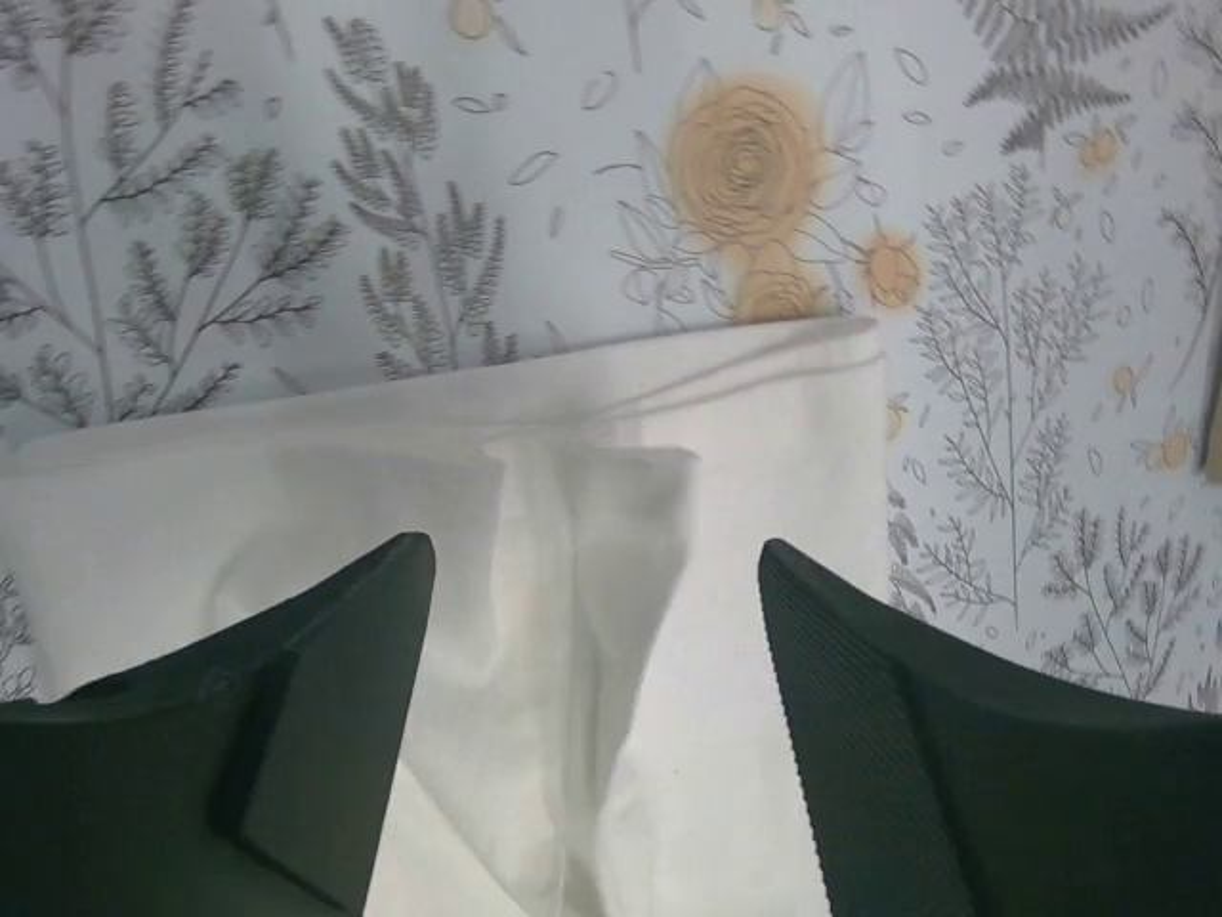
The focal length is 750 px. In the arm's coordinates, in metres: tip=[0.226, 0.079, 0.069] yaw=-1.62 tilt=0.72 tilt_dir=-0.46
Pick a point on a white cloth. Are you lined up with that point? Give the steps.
White cloth: at (596, 768)
Going straight down, the gripper lands at: (523, 488)
Offset right in the picture ≈ 0.022 m
Offset up in the picture ≈ -0.092 m
Picture right, in the arm's axes = (cos(yaw), sin(yaw)) = (cos(-1.62), sin(-1.62)) = (-0.049, -0.999)
Picture up, in the arm's axes = (-sin(yaw), cos(yaw)) = (0.999, -0.049)
Move = offset right · picture right + offset up · picture up = 0.022 · (-0.049, -0.999) + (-0.092) · (0.999, -0.049) = (-0.093, -0.017) m
Goal = tip + move = (0.226, 0.079) + (-0.093, -0.017) = (0.133, 0.062) m
Distance to move = √((-0.093)² + (-0.017)²) = 0.095 m
Lined up (within 0.02 m)? 0.095 ≥ 0.02, so no
